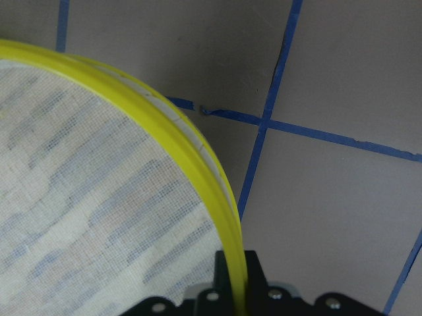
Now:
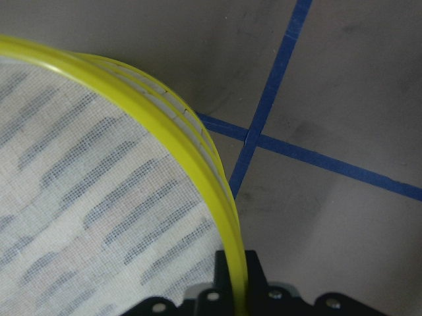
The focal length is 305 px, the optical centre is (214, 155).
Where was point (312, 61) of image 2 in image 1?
[83, 16]
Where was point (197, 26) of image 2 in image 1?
out of view
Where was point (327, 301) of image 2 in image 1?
on the gripper
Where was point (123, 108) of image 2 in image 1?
moved
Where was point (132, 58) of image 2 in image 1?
out of view
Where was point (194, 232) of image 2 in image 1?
moved
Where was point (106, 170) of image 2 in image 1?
moved
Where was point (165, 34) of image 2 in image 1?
out of view
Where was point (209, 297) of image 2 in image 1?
on the gripper
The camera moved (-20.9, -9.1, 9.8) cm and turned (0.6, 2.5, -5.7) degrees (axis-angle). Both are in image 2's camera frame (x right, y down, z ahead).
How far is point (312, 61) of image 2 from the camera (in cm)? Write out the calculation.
Same point in image 1: (83, 16)
Lens distortion: small
Corrected for the turn = (83, 16) rotated by (-0.6, -2.5, 5.7) degrees = (82, 4)
Parallax in x = 82 − 312 = -230 px
Pixels from centre = 82 − 214 = -132 px
Depth = (focal length × move right − pixels from centre × move ahead) / parallax = (305 × (-20.9) − (-132) × 9.8) / (-230) = (-6374.5 − (-1293.6)) / (-230) = -5080.9 / (-230) = 22.1 cm
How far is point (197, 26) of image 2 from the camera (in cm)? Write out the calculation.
Same point in image 1: out of view, so can't triangulate
Estimated depth ≈ 21.3 cm
